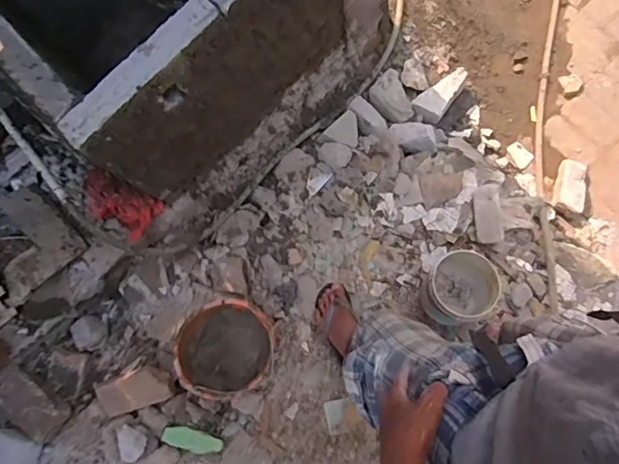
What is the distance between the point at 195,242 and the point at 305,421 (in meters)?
0.593

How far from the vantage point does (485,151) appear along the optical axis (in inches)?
62.94

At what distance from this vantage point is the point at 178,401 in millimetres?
1417

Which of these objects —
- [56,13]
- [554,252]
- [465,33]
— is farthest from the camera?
[465,33]

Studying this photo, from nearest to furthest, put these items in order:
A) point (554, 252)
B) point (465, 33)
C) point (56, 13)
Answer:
point (56, 13) → point (554, 252) → point (465, 33)

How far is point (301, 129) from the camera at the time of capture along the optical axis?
5.144 feet

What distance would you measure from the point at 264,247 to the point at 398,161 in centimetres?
47.9

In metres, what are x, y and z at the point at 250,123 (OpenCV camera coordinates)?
(-0.159, -0.297, 1.378)

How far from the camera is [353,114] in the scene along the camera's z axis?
5.101 ft

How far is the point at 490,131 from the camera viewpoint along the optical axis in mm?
1616

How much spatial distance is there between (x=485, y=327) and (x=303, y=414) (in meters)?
0.553

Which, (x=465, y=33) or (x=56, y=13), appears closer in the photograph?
(x=56, y=13)

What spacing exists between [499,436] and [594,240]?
1266 mm

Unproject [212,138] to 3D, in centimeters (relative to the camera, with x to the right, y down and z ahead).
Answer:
(-24.5, -23.7, 128.7)

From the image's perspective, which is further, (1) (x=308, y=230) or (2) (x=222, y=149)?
(1) (x=308, y=230)

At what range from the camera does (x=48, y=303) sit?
4.568ft

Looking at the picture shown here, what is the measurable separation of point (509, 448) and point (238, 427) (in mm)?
1091

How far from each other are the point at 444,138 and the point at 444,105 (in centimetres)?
10.5

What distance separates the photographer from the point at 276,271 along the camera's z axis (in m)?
1.472

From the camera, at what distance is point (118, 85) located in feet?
3.208

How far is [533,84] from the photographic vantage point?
163.4 cm

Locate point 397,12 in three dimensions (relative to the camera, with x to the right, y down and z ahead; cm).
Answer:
(29.9, -74.9, 168.7)
